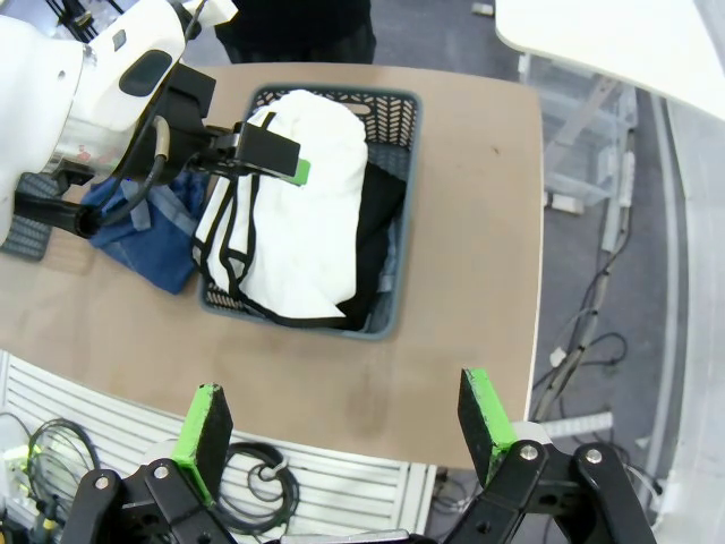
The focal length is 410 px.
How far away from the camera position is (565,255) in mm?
1444

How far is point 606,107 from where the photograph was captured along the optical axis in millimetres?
1512

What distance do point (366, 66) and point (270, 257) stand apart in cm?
41.0

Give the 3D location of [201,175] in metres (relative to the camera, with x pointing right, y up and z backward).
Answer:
(-0.247, 0.164, -0.585)

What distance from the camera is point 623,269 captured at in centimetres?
139.9

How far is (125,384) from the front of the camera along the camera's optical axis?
55.1 cm

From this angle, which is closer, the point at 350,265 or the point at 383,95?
the point at 350,265

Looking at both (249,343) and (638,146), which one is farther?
(638,146)

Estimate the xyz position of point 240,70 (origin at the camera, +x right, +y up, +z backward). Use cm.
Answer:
(-21.4, 37.4, -64.3)

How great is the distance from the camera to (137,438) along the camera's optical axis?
67.2cm

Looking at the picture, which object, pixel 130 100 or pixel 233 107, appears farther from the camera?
pixel 233 107

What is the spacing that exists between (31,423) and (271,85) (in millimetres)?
901

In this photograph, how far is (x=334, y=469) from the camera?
644 mm

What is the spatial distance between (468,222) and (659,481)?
1476mm

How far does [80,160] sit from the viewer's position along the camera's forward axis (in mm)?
200

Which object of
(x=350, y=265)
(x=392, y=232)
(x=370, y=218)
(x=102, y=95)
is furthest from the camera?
(x=392, y=232)

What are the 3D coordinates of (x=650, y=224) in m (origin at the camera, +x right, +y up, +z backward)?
(1.222, 0.239, -1.420)

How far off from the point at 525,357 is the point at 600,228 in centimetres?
122.7

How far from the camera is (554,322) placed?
1.397 m

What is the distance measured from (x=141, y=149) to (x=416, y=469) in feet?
2.011

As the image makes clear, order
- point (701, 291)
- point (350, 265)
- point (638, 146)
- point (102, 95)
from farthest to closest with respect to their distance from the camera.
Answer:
point (638, 146)
point (701, 291)
point (350, 265)
point (102, 95)

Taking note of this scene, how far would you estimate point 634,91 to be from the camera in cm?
142.6

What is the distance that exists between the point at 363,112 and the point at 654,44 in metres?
0.706
